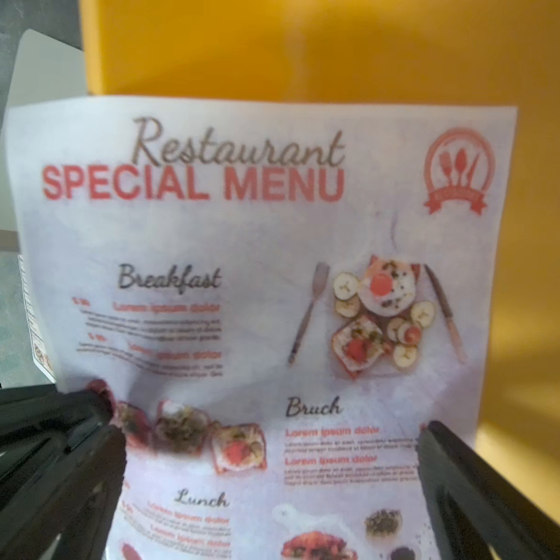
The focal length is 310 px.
Operator: left/right distance from the fingertips to the menu at (261,249)
Reply in plain English.
Robot: Approximately 3 mm to the left.
Operator: tcp to the menu at (261,249) along the approach axis, how far
Reply in plain English.
Robot: Still 18 mm.
